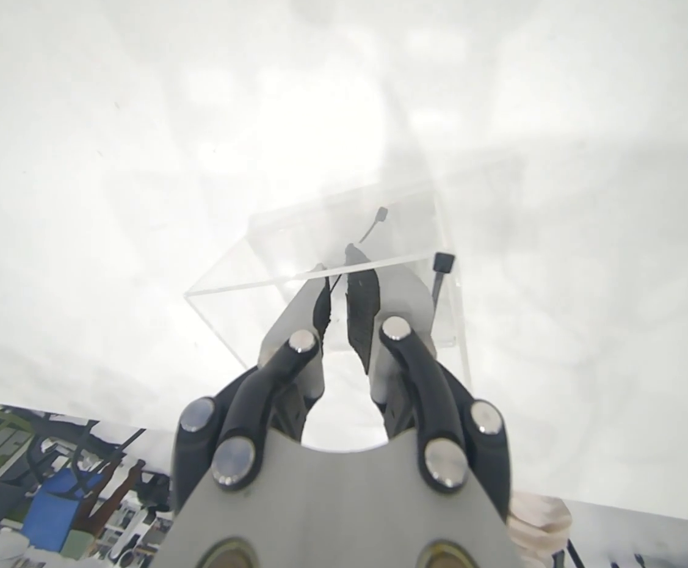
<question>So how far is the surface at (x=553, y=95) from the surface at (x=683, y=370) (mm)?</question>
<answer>146 millimeters</answer>
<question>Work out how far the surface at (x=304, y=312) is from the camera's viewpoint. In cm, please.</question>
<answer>10.0 centimeters</answer>
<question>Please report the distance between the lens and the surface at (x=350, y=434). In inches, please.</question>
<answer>9.7 inches</answer>
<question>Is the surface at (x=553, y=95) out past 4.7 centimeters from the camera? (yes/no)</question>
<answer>yes</answer>
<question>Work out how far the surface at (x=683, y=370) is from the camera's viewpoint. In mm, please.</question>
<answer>118 millimeters</answer>
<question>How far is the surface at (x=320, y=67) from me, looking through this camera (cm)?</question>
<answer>8.0 centimeters</answer>
